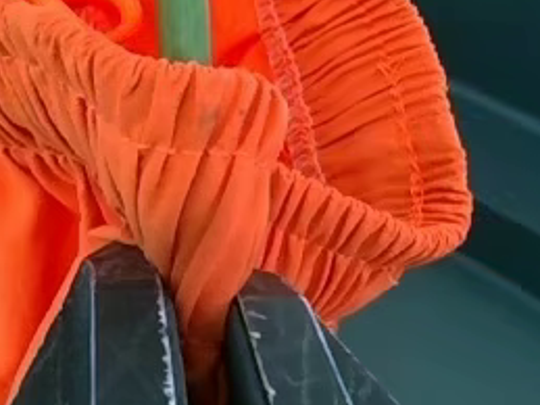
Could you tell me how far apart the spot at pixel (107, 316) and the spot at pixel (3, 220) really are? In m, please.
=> around 0.054 m
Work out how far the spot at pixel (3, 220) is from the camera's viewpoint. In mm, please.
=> around 119 mm
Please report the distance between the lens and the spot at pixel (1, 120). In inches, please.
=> around 4.0 in
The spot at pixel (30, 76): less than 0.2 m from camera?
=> yep
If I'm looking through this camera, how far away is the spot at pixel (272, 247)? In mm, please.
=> around 97 mm
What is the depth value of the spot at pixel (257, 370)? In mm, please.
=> around 70 mm
